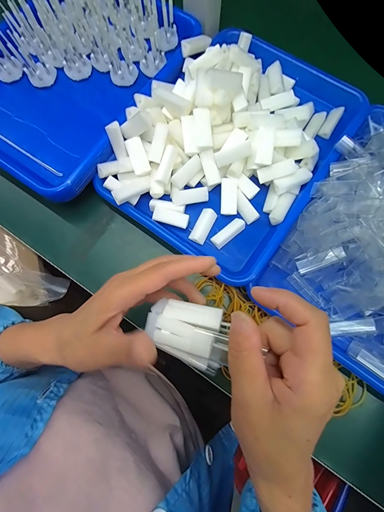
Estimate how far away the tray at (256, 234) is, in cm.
34.2
